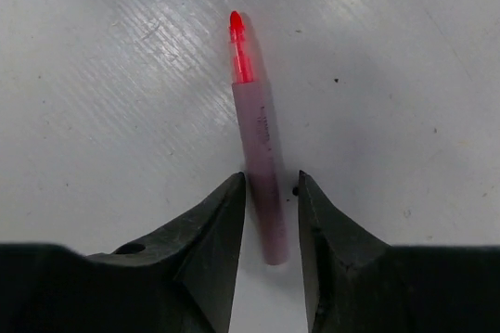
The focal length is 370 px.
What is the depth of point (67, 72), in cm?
14.8
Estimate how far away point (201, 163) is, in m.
0.15
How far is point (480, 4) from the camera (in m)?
0.13
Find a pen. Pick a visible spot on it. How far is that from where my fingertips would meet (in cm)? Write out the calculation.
Where the fingertips would meet: pixel (269, 183), depth ≈ 14.9 cm
Pen: pixel (257, 131), depth ≈ 13.9 cm
Ahead = object depth − fingertip depth = 13.9 − 14.9 = -1.0 cm
Right of the fingertips ≈ -0.4 cm
Down from the fingertips ≈ -2.1 cm
Total distance = √(ahead² + right² + down²) = √((-1.0)² + (-0.4)² + (-2.1)²) = 2.4 cm
